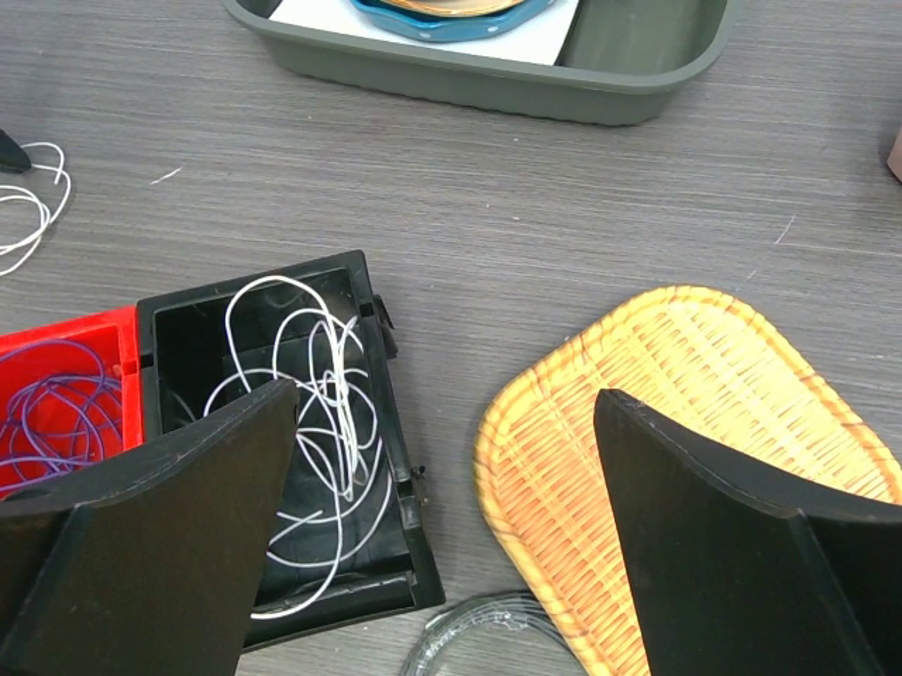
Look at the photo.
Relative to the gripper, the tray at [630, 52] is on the right.
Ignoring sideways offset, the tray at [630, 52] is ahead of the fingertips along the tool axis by 33.6 cm.
